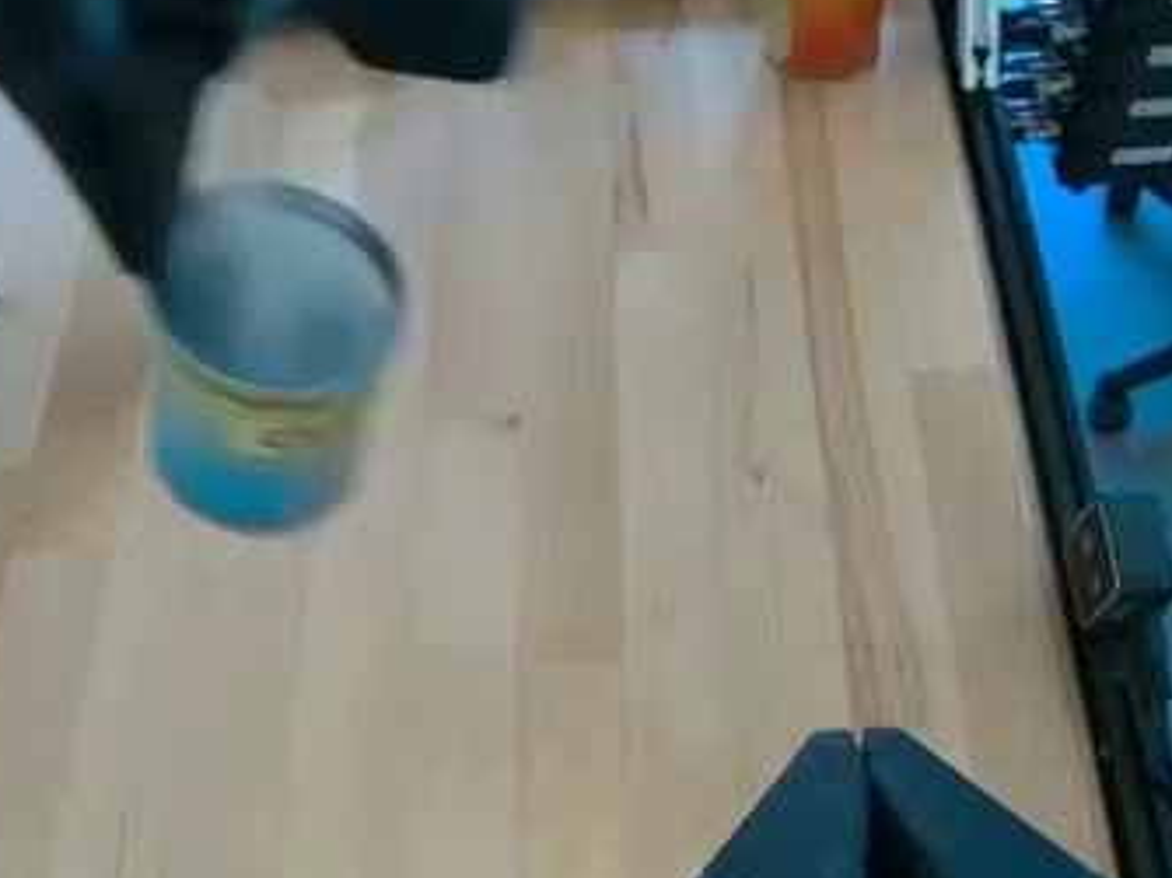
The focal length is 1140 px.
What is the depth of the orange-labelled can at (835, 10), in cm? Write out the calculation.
Physical size ≈ 6.1 cm
Edge pixels: (767, 10), (879, 10)
Size in pixels = 879 - 767 = 112 px
Depth = focal length × physical size / size in pixels = 1140 × 6.1 / 112 = 62.1 cm
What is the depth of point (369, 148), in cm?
62.7
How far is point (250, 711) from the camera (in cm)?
48.5
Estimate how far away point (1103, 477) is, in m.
1.48
